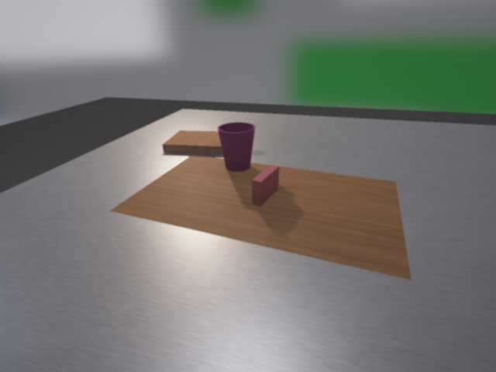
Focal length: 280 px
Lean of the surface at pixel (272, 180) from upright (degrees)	0
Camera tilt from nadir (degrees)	62
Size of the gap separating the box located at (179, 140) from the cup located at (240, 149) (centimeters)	5.3
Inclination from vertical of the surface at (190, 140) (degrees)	90
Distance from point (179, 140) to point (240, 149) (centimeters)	22.0
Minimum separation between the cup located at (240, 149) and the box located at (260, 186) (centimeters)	8.1
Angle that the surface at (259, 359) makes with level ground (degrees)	0
